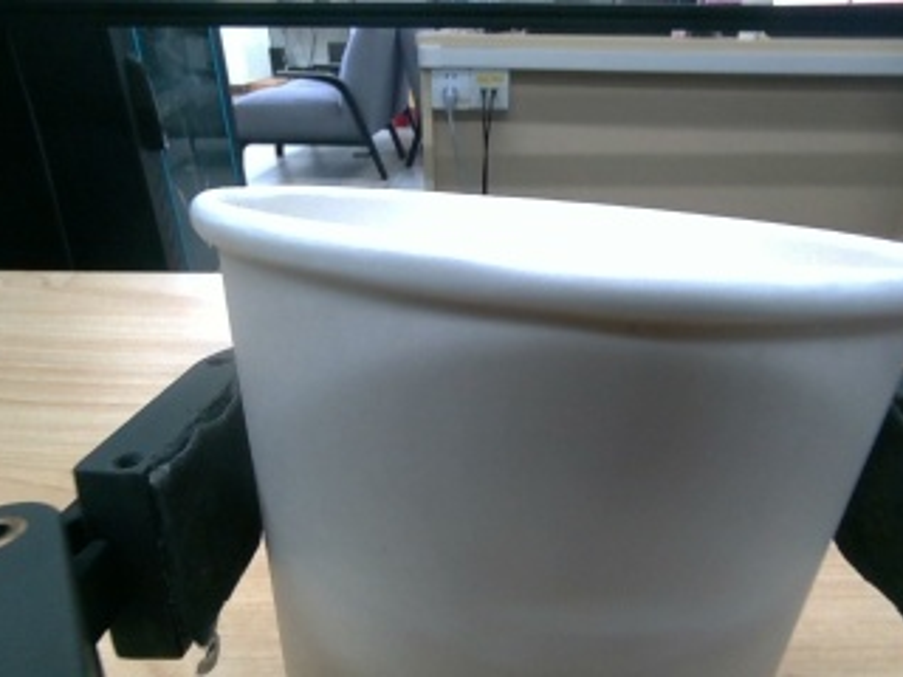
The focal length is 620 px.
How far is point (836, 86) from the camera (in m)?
1.330
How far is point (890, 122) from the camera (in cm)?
136.3
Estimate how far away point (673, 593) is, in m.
0.059
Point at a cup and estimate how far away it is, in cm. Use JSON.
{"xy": [568, 387], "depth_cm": 4.9}
